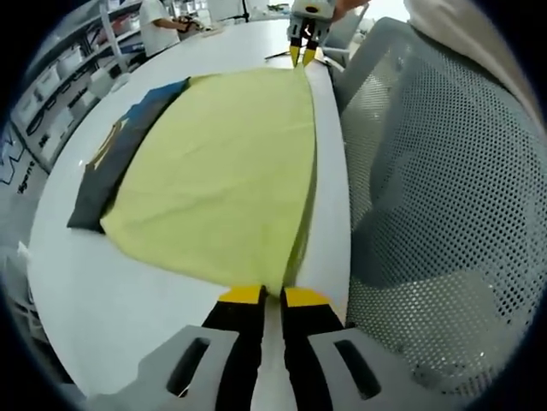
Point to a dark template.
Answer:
(115, 163)

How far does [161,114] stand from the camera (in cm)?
24.7

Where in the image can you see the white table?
(112, 291)

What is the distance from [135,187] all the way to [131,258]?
0.090 meters

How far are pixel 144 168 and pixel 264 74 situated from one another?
0.859ft

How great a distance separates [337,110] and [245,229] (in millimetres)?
198

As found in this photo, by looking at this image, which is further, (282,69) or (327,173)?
(282,69)

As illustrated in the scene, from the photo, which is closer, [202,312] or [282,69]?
[202,312]

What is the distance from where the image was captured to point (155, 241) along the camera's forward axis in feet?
0.471

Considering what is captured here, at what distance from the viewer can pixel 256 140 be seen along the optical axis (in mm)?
192

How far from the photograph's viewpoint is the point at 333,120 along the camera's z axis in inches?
8.16

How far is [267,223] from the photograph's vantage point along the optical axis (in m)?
0.149

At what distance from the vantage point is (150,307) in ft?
0.377

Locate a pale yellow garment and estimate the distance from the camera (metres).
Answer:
[222,171], 0.175 metres

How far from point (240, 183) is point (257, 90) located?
181 mm

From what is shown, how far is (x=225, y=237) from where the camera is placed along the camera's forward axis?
0.144 metres

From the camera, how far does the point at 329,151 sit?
0.600ft

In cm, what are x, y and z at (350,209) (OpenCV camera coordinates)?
(6.6, 0.3, 15.5)

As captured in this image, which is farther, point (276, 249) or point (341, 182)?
point (341, 182)

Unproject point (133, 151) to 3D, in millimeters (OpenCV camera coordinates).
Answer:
(-219, -81, 204)
